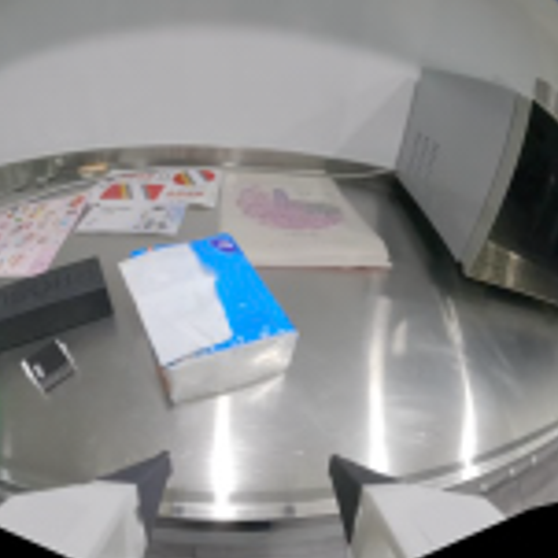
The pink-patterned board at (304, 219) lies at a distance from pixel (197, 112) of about 0.31 m.
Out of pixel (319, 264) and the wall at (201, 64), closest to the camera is pixel (319, 264).
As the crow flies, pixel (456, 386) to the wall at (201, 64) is 0.62 m.
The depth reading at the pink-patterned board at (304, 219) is 0.47 m.
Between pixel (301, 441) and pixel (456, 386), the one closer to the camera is pixel (301, 441).
